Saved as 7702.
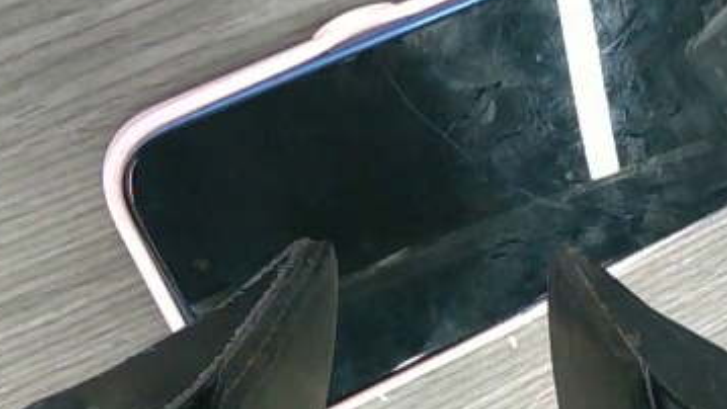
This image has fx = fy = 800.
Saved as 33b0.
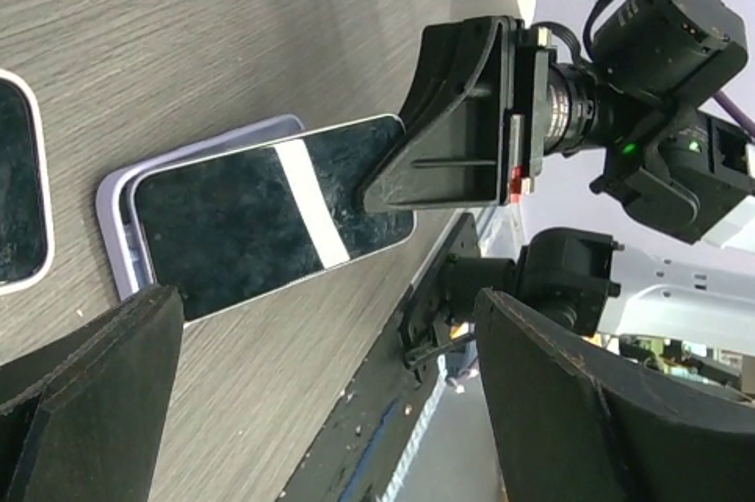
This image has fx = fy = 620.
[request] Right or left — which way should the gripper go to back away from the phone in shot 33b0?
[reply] right
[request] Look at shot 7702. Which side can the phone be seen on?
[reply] right
